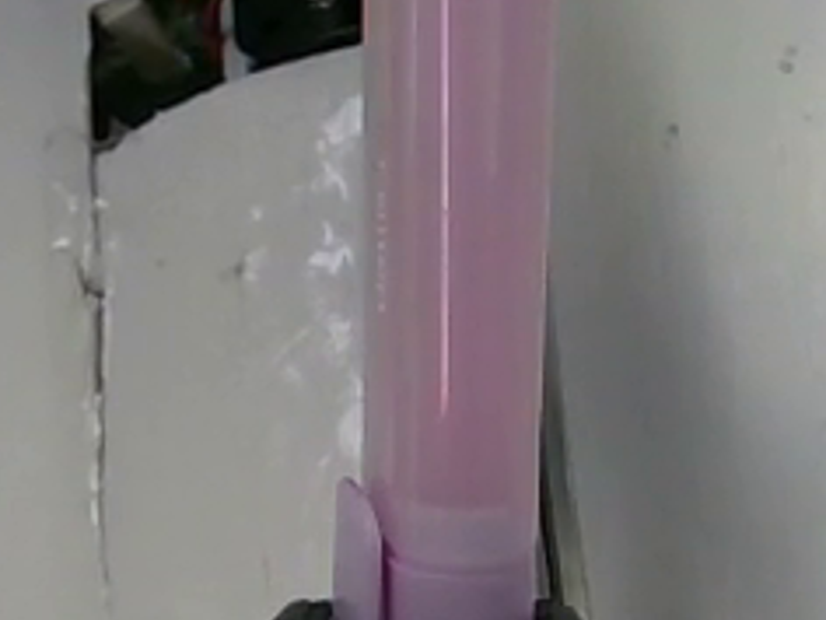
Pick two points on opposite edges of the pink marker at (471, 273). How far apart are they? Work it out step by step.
Real span ≈ 1.6 cm
Opposite edges: (367, 271), (545, 276)
Span in pixels = √((545 - 367)² + (276 - 271)²) = 178 px
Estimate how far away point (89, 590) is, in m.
0.454
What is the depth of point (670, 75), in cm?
42.8
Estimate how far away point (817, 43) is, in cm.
41.6
